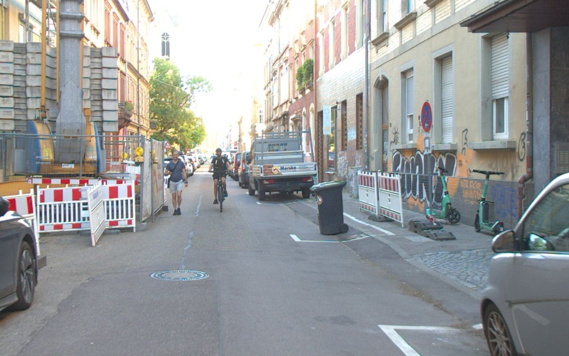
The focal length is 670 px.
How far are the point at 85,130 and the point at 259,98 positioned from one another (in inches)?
2171

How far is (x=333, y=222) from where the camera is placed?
14281mm

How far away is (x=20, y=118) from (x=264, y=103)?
5156cm

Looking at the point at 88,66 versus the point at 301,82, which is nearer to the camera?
the point at 88,66

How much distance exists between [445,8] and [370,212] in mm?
5390

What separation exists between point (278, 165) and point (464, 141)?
1012 cm

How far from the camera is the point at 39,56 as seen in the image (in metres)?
17.6

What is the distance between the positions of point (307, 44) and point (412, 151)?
856 inches

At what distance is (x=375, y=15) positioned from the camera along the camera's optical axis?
22.9m

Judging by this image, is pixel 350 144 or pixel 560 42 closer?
pixel 560 42

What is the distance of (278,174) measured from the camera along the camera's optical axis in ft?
79.1

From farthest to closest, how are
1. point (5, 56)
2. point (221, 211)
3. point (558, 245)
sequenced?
point (221, 211), point (5, 56), point (558, 245)

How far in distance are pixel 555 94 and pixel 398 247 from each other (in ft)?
11.6

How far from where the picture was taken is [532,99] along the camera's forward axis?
38.3ft

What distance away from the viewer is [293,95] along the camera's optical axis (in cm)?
4541

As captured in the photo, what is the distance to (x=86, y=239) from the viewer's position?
43.0ft

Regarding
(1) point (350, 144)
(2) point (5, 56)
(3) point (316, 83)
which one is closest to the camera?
(2) point (5, 56)

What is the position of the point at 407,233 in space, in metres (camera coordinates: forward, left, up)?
(13.34, -2.42, -1.04)

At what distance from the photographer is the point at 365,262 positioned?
1075 cm

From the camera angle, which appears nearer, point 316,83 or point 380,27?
point 380,27

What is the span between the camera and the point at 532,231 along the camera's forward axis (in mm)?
4660

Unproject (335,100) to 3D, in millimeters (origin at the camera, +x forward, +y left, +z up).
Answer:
(30077, -2284, 3338)

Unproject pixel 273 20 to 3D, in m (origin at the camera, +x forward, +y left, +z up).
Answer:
(55.59, 0.90, 12.52)
